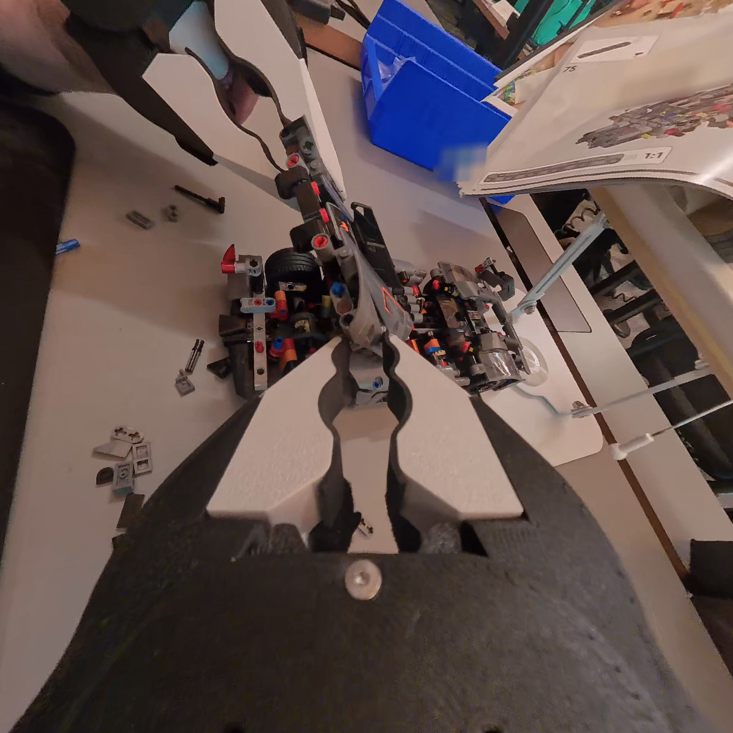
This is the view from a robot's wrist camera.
Please report the distance between the lens and the point at (76, 484). I need it in cm. Leave out the unit.
=> 15.8
Please report the distance between the lens and the bumpy lego car at pixel (396, 317). I need it in cm. Leave out the unit.
=> 16.2
Please report the distance between the lens and the pale smooth bench at pixel (119, 317). I need it in cm. Leave out the unit.
=> 20.2
Please report the distance between the lens and the point at (120, 141). I need it in cm. Leave out the unit.
=> 26.4
Please report the distance between the lens and the point at (81, 81). I need it in cm. Leave out the unit.
=> 21.2
Please report the distance between the lens and the point at (700, 178). I need it in cm. Leave out the unit.
=> 15.3
Can you tell if the point at (473, 363) is more than 20 cm away from the camera? Return a boolean.
=> true
Could you estimate how far the point at (135, 258) is from the camera? I need it in cm. Leave out the unit.
=> 22.4
